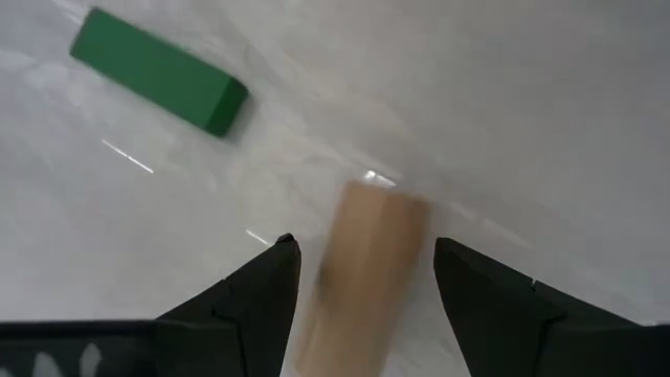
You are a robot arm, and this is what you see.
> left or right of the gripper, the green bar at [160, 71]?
left
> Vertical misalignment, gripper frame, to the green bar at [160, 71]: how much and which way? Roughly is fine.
5 centimeters up
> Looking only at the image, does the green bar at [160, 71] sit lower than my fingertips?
no
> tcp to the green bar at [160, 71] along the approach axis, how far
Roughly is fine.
approx. 5 centimeters
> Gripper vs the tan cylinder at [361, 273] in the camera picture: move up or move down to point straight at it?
down
